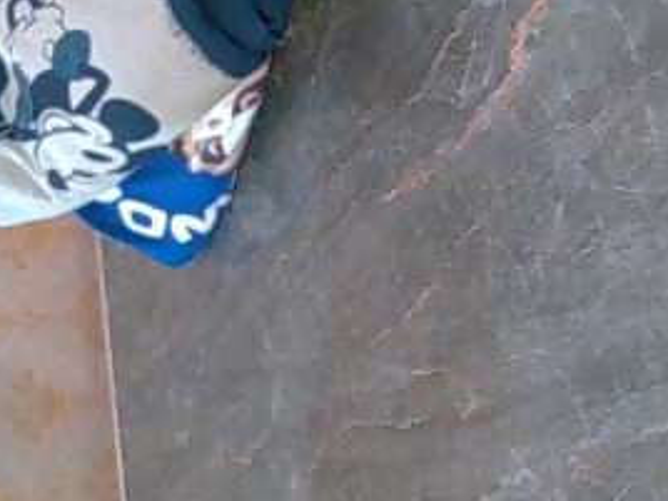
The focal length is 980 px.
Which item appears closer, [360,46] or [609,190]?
[609,190]

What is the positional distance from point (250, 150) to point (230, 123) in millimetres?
56

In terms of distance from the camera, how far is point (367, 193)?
0.451 m

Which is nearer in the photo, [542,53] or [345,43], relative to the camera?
[542,53]

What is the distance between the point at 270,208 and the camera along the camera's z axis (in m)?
0.525

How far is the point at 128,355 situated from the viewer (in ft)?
2.298

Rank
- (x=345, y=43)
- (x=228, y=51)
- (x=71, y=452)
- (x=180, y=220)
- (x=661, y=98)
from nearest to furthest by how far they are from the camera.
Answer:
1. (x=661, y=98)
2. (x=228, y=51)
3. (x=345, y=43)
4. (x=180, y=220)
5. (x=71, y=452)

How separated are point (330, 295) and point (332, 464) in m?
0.084

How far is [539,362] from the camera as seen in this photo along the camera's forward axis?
0.362 meters

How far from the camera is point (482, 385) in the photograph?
0.387 meters

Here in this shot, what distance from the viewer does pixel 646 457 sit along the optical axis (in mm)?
320

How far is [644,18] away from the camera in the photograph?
32.0 centimetres

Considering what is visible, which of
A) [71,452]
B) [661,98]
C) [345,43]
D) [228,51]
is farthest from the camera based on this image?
[71,452]

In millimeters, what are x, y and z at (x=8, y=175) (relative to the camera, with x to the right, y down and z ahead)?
(-156, -36, 469)

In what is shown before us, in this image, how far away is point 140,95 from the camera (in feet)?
1.415

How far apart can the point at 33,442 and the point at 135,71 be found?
459 millimetres

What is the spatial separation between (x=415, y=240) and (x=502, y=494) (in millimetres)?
113

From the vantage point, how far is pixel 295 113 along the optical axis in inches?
19.69

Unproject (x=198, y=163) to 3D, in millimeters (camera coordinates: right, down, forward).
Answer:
(-70, -45, 506)

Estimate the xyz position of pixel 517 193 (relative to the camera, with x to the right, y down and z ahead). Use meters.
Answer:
(0.069, -0.021, 0.370)

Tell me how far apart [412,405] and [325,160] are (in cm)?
13.0

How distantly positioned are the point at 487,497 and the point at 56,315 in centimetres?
51.9
